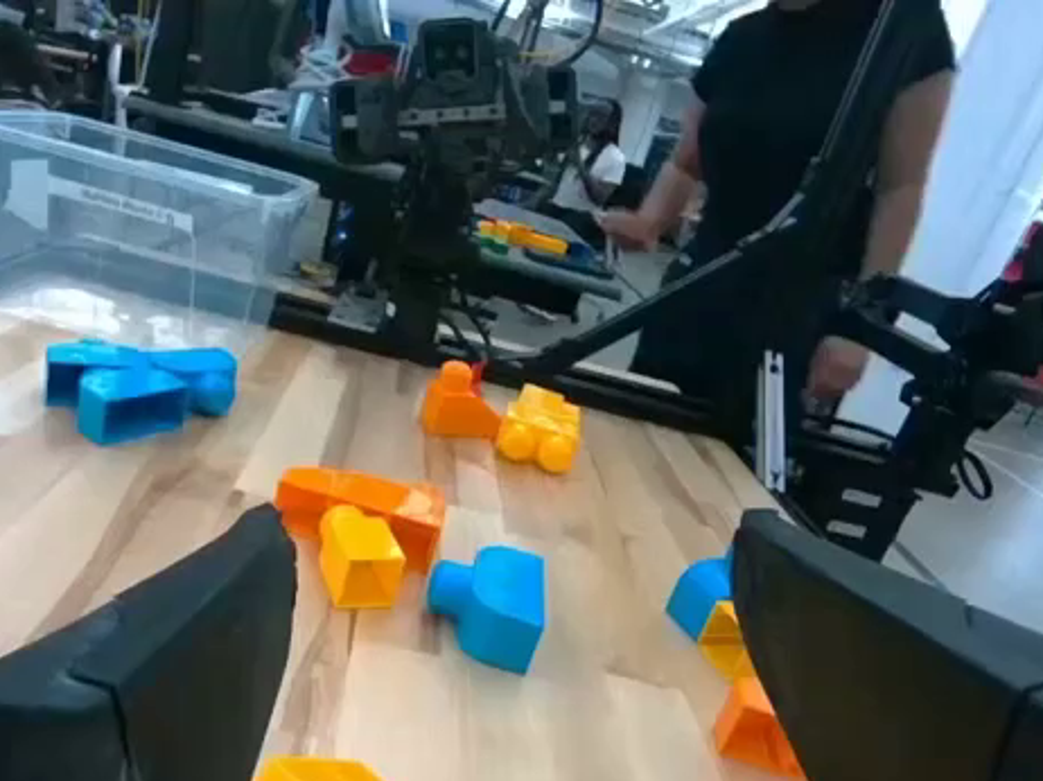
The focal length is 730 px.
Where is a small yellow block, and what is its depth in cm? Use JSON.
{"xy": [362, 556], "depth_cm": 36.1}
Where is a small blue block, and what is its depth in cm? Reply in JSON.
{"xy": [206, 369], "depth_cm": 51.5}
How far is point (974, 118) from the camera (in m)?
2.275
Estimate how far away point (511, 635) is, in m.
0.352
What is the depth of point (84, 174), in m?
0.532
